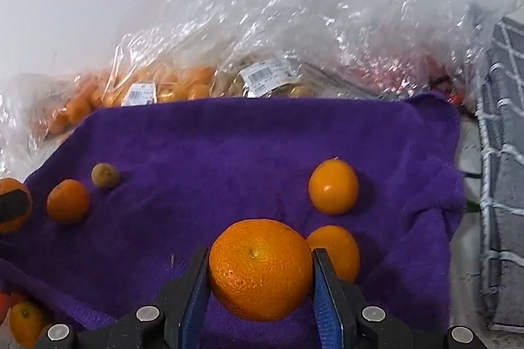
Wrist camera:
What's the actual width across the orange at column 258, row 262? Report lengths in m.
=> Looks like 0.037 m.
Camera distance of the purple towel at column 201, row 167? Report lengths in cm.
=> I'd say 25.0 cm.
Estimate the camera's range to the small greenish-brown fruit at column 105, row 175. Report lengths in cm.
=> 23.8 cm.
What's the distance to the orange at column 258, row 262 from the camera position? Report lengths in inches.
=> Roughly 4.0 in.
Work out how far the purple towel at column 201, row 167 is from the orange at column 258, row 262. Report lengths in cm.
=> 16.1 cm or so.
